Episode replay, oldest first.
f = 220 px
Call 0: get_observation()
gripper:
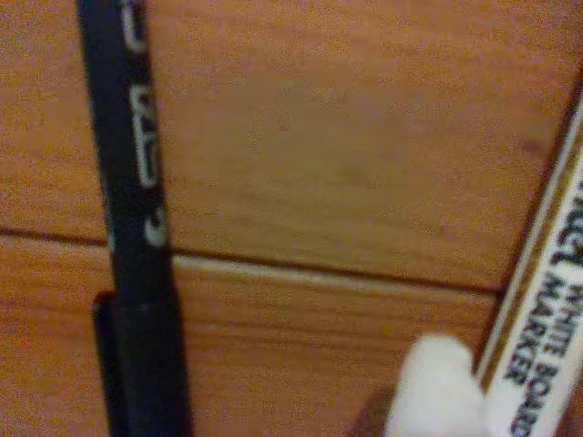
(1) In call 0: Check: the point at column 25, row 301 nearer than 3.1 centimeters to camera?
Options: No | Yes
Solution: No
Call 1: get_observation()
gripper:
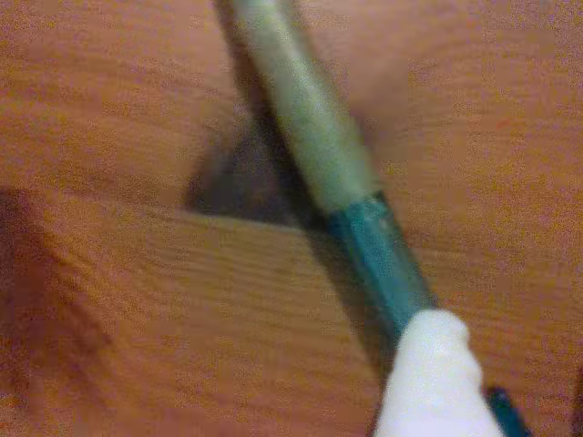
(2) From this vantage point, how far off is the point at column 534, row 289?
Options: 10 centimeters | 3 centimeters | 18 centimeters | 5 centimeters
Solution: 10 centimeters
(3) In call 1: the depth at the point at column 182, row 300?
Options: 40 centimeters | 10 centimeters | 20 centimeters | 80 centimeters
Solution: 10 centimeters
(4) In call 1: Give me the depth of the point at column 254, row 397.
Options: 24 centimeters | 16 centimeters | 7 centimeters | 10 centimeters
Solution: 10 centimeters
